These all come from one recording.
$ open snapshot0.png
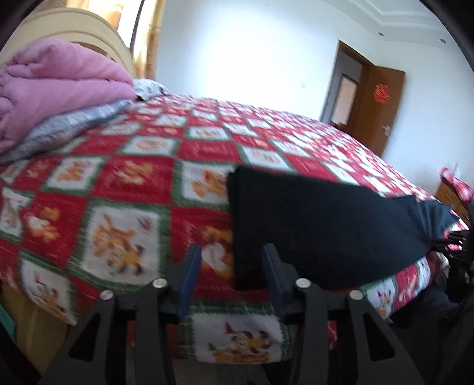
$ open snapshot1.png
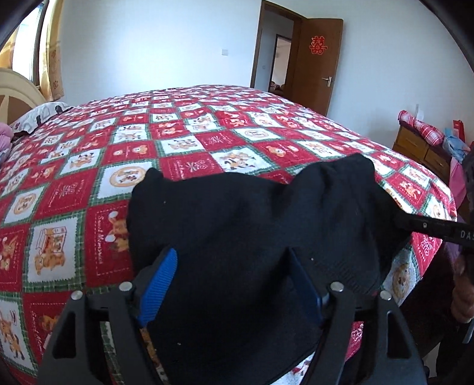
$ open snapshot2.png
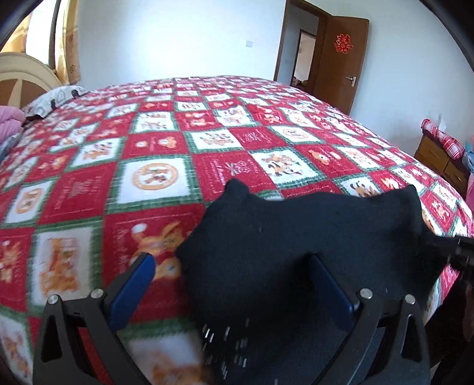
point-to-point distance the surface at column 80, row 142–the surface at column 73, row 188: 15.3 cm
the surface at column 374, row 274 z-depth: 10.2 cm
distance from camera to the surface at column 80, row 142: 22.5 cm
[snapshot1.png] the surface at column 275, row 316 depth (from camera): 9.3 cm
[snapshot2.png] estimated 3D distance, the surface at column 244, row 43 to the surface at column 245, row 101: 183.5 cm
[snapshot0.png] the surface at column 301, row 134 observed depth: 66.5 cm
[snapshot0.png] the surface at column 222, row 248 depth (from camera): 14.2 cm
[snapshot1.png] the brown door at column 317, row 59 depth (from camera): 180.9 cm
